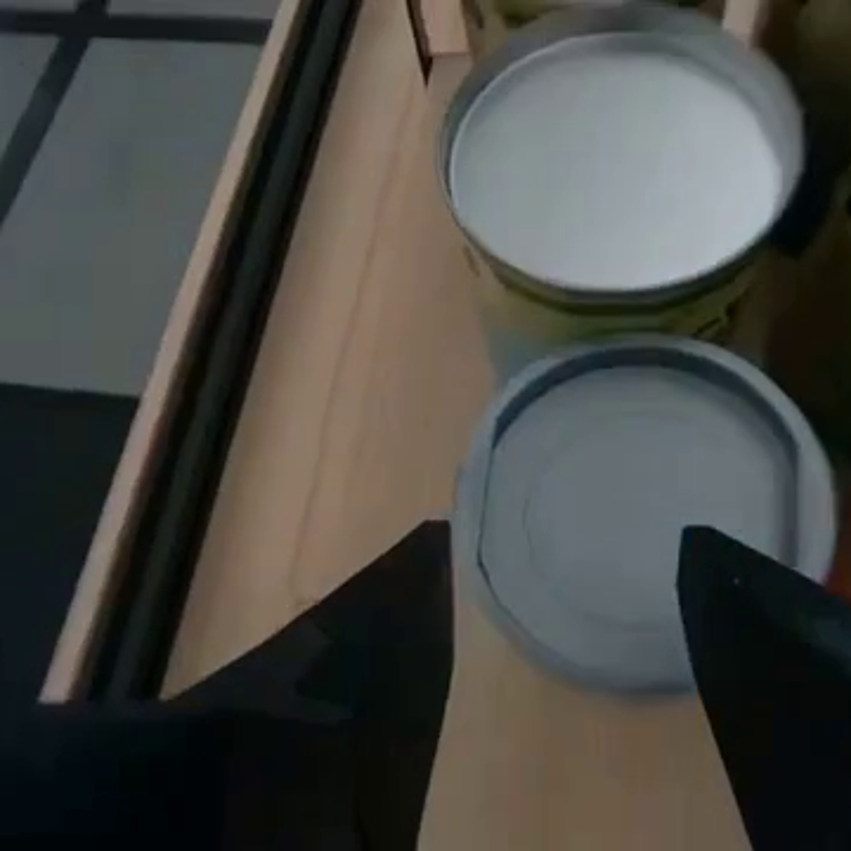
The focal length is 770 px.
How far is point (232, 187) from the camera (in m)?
0.28
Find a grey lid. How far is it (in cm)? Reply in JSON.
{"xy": [641, 440], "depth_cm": 11.1}
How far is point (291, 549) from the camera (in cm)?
23.2
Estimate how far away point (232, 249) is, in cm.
27.7
